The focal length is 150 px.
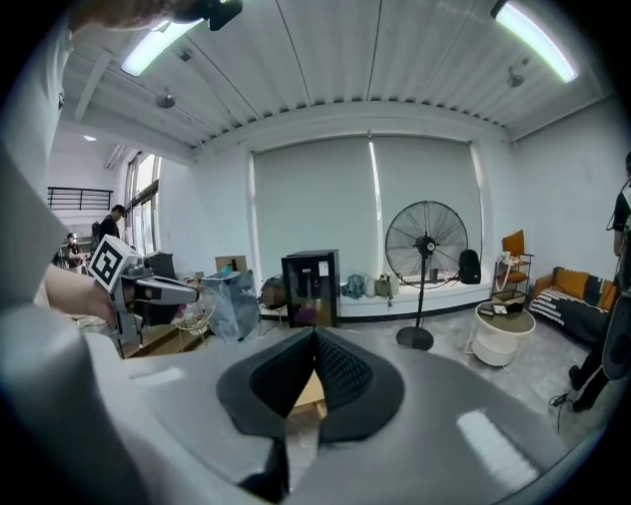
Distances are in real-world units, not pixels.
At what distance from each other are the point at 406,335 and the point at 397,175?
1.939 metres

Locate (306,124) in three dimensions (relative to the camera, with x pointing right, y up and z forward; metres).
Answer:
(-0.118, 1.606, 1.542)

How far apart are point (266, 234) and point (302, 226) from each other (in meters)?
0.534

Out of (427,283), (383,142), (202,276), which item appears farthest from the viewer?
(202,276)

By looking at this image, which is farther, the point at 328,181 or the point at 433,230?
the point at 328,181

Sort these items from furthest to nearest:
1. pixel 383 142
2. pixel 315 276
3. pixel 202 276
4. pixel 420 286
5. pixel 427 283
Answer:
pixel 202 276 → pixel 427 283 → pixel 383 142 → pixel 420 286 → pixel 315 276

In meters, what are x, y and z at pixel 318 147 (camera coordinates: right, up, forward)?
(0.048, 1.426, 1.791)

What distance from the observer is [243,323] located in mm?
1625

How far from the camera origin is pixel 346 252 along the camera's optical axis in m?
1.952

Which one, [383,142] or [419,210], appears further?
[383,142]

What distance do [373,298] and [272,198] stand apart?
1.892m

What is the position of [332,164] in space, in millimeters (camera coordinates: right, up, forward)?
(229, 1158, 1798)

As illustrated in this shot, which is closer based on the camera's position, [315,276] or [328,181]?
[315,276]

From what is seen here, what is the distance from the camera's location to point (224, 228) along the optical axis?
1.959 meters

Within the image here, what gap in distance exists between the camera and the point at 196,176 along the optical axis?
1.932 meters

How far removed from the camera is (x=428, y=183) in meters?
1.611

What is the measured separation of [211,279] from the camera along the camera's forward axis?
4.914 feet

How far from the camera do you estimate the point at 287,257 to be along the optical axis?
3.522ft

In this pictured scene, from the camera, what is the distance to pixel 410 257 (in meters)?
1.255

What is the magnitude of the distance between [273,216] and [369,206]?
129.9cm

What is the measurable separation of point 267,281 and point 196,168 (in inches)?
88.52

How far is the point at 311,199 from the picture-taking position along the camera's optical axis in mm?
1905

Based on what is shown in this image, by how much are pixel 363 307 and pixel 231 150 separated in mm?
2889
